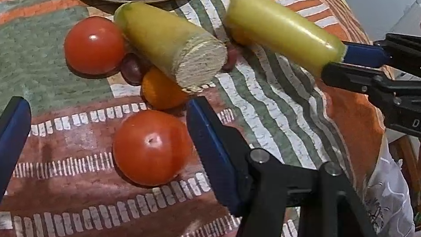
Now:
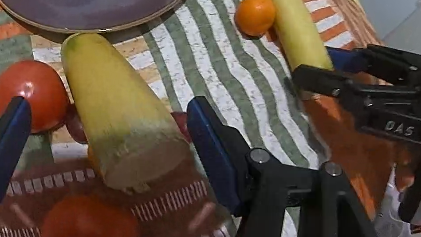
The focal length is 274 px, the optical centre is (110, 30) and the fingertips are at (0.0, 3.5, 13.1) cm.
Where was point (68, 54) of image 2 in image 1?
[124, 14]
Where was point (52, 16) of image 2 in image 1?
out of view
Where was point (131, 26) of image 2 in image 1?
[164, 0]
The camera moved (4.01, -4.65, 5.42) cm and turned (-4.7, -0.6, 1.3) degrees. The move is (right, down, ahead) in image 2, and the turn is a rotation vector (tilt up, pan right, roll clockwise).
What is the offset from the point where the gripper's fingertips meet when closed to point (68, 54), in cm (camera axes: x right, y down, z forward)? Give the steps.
Same point in image 1: (124, 14)
Lens distortion: small
Corrected for the turn = (124, 14) rotated by (4.7, 0.6, -1.3) degrees = (126, -9)
Disparity in y = -9 - 54 = -63 px
Pixels from centre = -9 - 30 = -39 px
Depth = (focal length * move down - pixels from centre * move ahead) / disparity = (274 * (-4.65) - (-39) * 5.42) / (-63) = (-1274.1 - (-211.38)) / (-63) = -1062.72 / (-63) = 16.9 cm
Right of the camera = (x - centre x) * depth / focal length = (68 - 110) * 16.9 / 274 = -2.6 cm
Down from the camera = (y - centre y) * depth / focal length = (54 - 30) * 16.9 / 274 = 1.5 cm
From the fingertips = (right, down, depth) - fingertips = (-2.6, 1.5, 16.9) - (0.0, 3.5, 13.1) = (-2.6, -2.0, 3.8) cm
Between the fingers? no
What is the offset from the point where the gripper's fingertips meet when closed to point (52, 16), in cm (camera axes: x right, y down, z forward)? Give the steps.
Same point in image 1: out of view, so can't triangulate
Depth: about 19.9 cm
Right of the camera = (x - centre x) * depth / focal length = (52 - 110) * 19.9 / 274 = -4.2 cm
Down from the camera = (y - centre y) * depth / focal length = (16 - 30) * 19.9 / 274 = -1.0 cm
From the fingertips = (right, down, depth) - fingertips = (-4.2, -1.0, 19.9) - (0.0, 3.5, 13.1) = (-4.2, -4.5, 6.8) cm
Between the fingers? no
